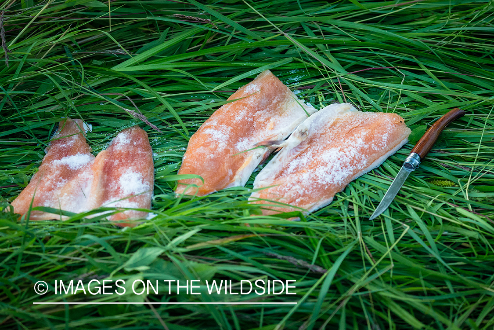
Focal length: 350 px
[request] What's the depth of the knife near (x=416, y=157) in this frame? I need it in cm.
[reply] Approx. 49.4 centimeters
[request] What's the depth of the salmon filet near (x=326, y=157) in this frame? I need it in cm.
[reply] Approx. 49.3 centimeters
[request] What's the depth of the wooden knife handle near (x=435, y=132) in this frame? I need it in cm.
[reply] Approx. 51.6 centimeters
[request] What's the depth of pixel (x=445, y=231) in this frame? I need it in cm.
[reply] Approx. 46.6 centimeters
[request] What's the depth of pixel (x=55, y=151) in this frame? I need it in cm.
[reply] Approx. 52.2 centimeters
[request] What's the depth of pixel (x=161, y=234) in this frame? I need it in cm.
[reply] Approx. 43.1 centimeters
